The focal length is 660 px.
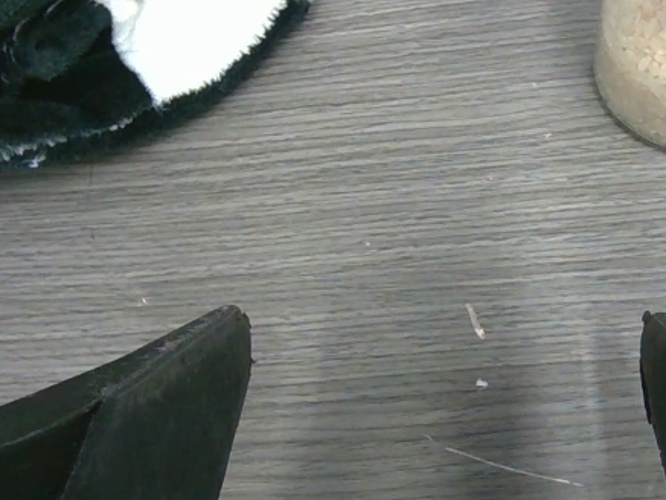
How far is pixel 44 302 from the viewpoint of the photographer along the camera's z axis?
22.1 centimetres

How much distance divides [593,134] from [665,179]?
0.084ft

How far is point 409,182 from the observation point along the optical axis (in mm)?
203

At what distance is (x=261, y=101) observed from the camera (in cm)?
22.8

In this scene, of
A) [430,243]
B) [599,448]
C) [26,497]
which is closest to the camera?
[26,497]

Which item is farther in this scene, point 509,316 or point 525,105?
point 525,105

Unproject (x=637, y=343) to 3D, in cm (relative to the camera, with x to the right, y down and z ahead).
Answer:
(8.3, 2.6, 16.9)

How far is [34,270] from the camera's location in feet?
0.74

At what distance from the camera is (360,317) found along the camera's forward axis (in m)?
0.19

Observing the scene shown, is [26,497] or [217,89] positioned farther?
[217,89]

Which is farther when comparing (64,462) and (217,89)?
(217,89)

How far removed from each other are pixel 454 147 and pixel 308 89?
2.15 inches

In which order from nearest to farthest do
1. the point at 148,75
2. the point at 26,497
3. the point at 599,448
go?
the point at 26,497 < the point at 599,448 < the point at 148,75

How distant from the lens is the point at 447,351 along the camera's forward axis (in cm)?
18.2

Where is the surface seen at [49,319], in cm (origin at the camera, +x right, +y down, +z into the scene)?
(-8.4, 2.1, 21.8)

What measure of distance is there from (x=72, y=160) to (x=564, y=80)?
0.17 m

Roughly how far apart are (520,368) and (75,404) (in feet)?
0.38

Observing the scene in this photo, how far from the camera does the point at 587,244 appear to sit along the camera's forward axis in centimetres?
18.2

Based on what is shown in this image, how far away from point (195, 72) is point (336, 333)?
0.313 ft

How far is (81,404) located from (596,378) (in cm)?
12.8

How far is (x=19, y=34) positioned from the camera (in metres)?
0.22

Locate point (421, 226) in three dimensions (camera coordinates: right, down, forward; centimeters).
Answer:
(2.7, -0.7, 19.7)

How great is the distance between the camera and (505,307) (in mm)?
182
